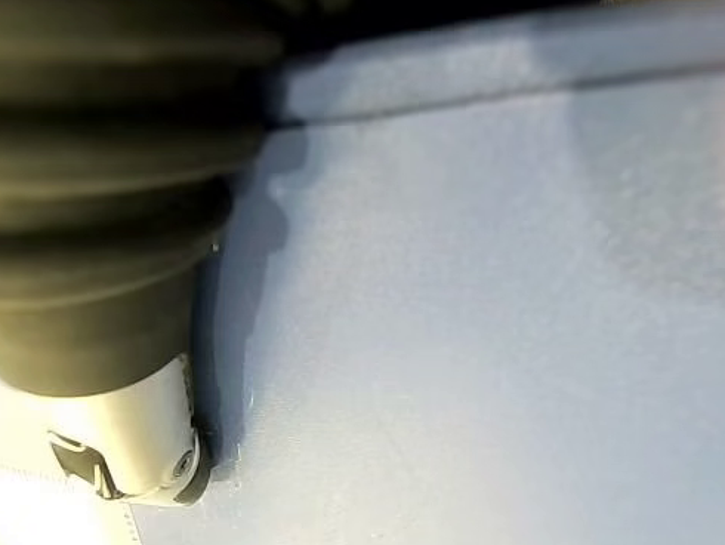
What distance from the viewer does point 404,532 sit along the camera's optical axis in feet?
0.344

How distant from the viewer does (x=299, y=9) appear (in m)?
0.078

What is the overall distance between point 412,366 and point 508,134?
0.044m

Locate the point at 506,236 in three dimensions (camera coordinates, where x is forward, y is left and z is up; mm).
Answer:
(82, -24, 6)

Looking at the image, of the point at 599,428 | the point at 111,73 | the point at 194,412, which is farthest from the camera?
the point at 194,412

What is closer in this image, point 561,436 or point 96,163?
point 96,163

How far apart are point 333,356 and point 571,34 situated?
0.212ft

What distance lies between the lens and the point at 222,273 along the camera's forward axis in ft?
0.315

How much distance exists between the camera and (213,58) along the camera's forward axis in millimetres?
71

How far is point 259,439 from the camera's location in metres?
0.107

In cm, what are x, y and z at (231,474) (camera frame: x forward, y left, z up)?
(11.4, 3.4, -5.3)

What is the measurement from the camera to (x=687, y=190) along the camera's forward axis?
0.075 metres

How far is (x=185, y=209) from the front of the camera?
8.1cm

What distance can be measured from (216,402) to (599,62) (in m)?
0.098

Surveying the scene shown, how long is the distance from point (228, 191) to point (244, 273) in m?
0.017

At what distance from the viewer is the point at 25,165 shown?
60 millimetres

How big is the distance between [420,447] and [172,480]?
0.199 feet

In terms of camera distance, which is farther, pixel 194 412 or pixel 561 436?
pixel 194 412

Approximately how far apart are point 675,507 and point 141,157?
10.8 cm

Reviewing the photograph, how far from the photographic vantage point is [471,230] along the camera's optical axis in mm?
83

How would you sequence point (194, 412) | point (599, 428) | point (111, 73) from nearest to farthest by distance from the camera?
point (111, 73) < point (599, 428) < point (194, 412)

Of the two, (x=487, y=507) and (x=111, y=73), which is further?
(x=487, y=507)

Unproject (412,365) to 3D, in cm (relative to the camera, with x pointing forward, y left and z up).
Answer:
(9.1, -1.0, -1.8)
